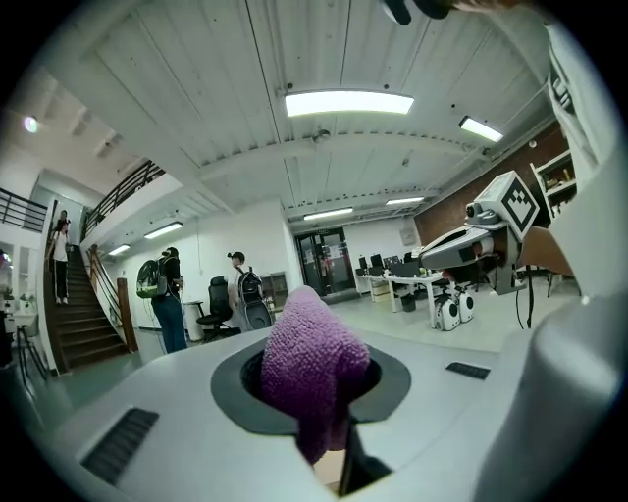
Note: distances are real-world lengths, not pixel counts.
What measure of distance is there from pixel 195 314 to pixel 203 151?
2607 millimetres

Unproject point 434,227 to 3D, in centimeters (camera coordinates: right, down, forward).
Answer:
(433.8, -80.2, 421.9)

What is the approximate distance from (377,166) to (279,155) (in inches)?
75.27

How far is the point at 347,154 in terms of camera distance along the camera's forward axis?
2.064m

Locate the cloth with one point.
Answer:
[311, 371]

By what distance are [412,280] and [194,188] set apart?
139.97 inches

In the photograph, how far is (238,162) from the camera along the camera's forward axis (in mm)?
1627

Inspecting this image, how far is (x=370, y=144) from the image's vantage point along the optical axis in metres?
1.653

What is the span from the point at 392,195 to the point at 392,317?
3155 mm

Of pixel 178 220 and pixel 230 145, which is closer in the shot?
pixel 230 145

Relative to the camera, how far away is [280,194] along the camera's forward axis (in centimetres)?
289.8

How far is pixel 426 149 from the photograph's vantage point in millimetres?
1727

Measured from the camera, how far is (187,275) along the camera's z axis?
2.642m

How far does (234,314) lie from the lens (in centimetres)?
250.2

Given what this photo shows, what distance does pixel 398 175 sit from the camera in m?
2.809

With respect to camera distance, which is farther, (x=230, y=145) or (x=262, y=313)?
(x=262, y=313)

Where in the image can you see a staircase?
(74, 318)

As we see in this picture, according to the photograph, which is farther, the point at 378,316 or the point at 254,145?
the point at 378,316

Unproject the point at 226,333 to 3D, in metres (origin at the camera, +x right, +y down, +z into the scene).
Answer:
(-1.532, 1.529, 2.290)
